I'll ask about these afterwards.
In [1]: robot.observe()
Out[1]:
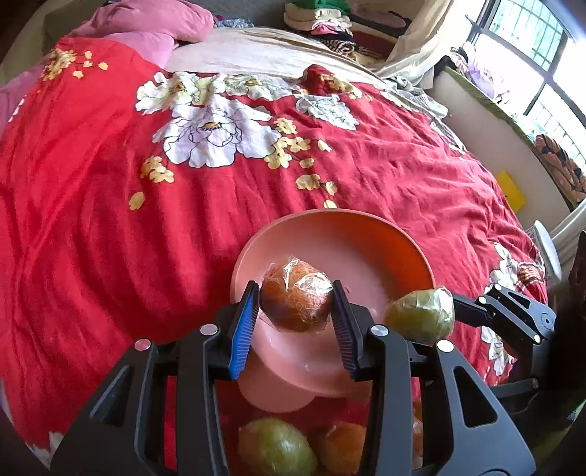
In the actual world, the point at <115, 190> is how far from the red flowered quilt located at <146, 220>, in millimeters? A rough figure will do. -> 58 millimeters.
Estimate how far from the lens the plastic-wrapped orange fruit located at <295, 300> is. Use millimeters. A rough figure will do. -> 100 millimeters.
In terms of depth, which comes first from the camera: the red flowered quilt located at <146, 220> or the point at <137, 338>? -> The point at <137, 338>.
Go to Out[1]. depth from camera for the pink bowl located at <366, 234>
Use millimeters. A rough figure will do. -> 182 millimeters.
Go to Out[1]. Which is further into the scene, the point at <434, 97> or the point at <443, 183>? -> The point at <434, 97>.
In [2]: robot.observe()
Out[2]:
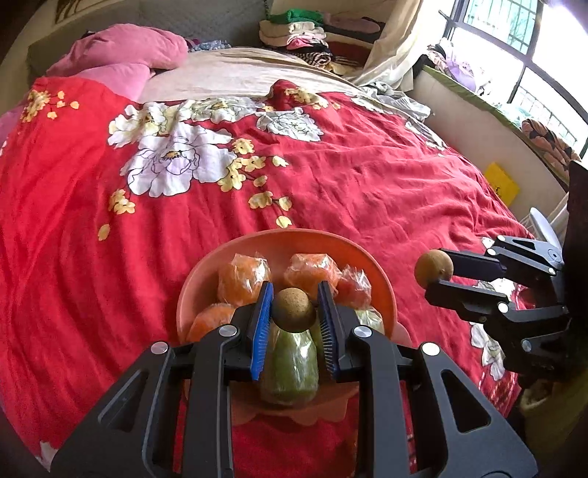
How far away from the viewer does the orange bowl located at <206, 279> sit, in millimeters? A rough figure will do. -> 150 millimeters.
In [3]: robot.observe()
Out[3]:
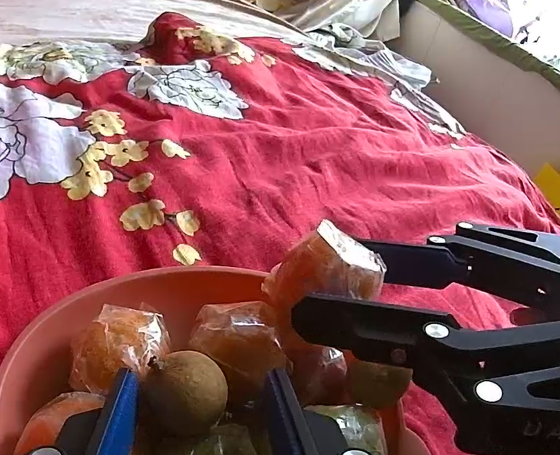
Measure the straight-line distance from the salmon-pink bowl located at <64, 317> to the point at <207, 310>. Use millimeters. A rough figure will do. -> 54 millimeters.
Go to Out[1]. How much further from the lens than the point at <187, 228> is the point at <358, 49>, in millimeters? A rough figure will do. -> 986 millimeters.
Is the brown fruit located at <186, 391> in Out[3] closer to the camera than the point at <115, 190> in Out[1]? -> Yes.
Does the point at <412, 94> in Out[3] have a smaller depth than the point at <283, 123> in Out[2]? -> No.
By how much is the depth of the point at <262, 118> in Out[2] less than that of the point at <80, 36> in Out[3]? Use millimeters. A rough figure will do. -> 156 millimeters.
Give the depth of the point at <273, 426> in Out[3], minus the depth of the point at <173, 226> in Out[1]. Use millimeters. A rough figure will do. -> -57 millimeters.
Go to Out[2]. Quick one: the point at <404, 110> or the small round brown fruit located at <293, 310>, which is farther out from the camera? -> The point at <404, 110>.
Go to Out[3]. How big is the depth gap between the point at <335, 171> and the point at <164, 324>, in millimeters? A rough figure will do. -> 144 millimeters.
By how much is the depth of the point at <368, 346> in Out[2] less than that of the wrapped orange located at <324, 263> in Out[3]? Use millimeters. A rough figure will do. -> 83 millimeters.
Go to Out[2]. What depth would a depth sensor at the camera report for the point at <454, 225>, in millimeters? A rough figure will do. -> 250 millimeters.
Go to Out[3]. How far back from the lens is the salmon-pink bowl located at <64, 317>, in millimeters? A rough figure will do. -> 135 millimeters.
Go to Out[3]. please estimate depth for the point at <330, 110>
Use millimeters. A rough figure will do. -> 408 millimeters.
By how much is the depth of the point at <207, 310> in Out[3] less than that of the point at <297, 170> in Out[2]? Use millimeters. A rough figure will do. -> 98 millimeters.
